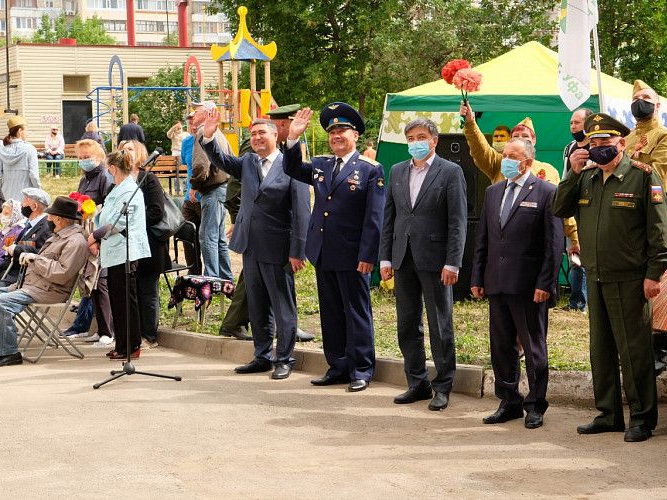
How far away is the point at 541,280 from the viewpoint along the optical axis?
794 cm

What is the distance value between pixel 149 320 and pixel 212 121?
2.81m

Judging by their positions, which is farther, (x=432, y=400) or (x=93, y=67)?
(x=93, y=67)

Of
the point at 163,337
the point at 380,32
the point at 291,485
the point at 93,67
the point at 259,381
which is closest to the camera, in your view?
the point at 291,485

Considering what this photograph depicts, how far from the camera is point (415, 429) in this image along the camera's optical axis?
312 inches

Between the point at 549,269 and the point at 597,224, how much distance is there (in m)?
0.52

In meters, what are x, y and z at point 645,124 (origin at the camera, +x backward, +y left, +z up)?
(-9.47, -2.41, 0.97)

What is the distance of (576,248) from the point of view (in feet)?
33.8

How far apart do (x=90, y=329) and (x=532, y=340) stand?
20.4 feet

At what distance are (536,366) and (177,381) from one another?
3.18 metres

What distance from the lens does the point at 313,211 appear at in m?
9.52

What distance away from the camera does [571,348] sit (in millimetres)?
9996

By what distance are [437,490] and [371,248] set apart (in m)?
3.11

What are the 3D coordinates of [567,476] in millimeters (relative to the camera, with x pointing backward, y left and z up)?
(-6620, -1262, -1222)

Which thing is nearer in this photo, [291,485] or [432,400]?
[291,485]

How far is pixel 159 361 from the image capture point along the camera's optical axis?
1099 cm

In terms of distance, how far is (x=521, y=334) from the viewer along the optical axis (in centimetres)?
808

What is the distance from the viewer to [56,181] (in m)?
33.1

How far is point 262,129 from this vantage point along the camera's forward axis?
10.1 m

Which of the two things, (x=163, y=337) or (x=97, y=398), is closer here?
(x=97, y=398)

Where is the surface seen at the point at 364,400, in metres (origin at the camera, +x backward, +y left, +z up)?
(-8.95, -0.23, -1.10)

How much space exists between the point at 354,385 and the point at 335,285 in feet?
2.65

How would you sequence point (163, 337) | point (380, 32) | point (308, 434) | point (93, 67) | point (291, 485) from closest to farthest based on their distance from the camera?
1. point (291, 485)
2. point (308, 434)
3. point (163, 337)
4. point (380, 32)
5. point (93, 67)
